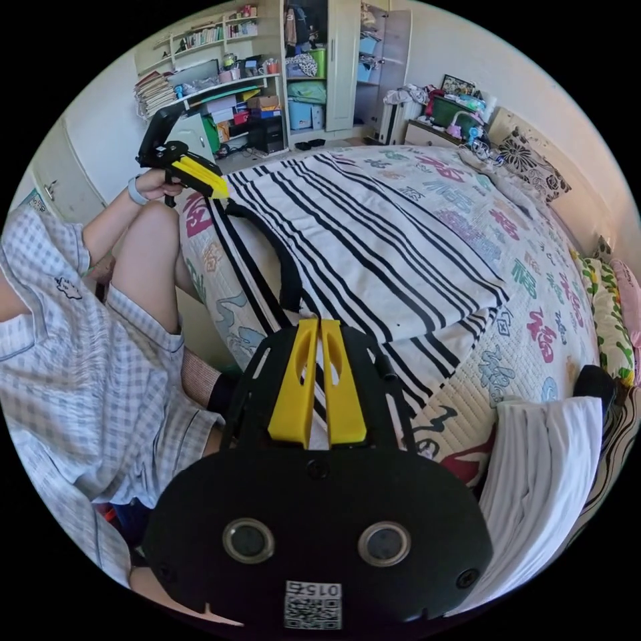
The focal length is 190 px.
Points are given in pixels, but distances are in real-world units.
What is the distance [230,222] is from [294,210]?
11.9 centimetres

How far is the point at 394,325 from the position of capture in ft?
0.722

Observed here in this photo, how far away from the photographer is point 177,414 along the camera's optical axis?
0.251 metres

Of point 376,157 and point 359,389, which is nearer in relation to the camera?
point 359,389

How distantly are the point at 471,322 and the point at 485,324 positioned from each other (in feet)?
0.113

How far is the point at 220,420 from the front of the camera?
0.279 metres

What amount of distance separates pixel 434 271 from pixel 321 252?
0.596 ft

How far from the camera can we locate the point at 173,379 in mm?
313

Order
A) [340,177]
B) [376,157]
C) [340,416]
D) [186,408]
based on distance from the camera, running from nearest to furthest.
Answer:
[340,416] < [186,408] < [340,177] < [376,157]

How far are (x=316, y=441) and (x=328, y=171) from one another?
55.1 centimetres

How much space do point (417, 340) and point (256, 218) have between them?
29.0cm

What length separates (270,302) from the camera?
0.227 meters

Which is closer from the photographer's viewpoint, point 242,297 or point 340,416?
point 340,416

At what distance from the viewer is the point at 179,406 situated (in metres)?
0.269

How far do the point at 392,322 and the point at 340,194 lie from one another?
29.1cm

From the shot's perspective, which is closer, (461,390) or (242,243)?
(461,390)

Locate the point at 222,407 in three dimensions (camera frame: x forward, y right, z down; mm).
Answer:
(374, -231, 197)

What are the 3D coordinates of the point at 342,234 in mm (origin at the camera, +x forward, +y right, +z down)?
(282, 34, -142)

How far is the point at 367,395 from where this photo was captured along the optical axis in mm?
70

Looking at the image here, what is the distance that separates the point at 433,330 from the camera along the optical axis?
0.223 meters

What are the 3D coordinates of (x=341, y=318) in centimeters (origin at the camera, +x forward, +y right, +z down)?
(22.3, 2.5, -0.6)

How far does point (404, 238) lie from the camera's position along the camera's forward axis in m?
0.285

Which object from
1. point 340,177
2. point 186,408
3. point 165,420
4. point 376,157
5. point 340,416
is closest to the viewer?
point 340,416
